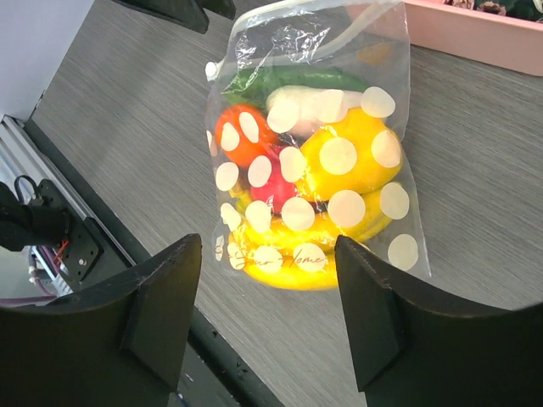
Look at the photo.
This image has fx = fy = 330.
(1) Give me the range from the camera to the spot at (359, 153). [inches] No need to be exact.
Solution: 10 inches
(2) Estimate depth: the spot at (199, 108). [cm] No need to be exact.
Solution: 46 centimeters
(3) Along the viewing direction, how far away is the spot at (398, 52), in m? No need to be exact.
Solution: 0.27 meters
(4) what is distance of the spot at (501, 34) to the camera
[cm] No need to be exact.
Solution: 26 centimeters
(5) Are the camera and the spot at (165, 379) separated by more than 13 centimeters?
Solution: no
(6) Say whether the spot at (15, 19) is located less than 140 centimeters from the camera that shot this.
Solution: yes
